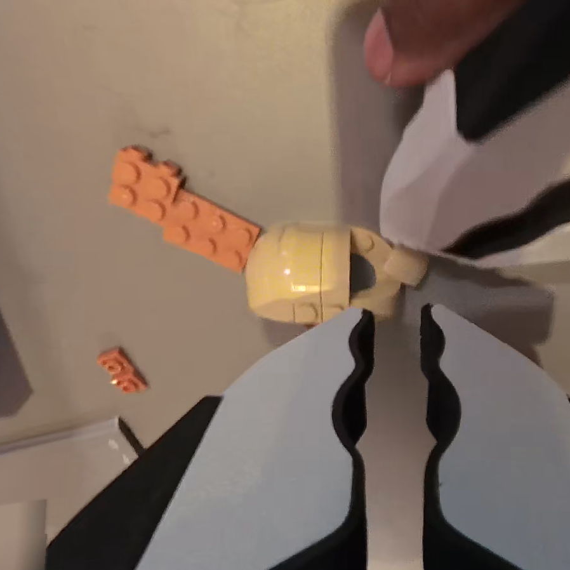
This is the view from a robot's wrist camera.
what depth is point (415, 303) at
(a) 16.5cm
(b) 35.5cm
(a)
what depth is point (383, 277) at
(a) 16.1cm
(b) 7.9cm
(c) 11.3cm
(a)
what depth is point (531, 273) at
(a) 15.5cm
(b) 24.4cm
(a)
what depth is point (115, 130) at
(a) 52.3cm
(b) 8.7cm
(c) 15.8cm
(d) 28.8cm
(c)
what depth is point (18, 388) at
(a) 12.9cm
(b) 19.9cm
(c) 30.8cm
(b)
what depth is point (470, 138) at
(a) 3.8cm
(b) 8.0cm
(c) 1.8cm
(b)
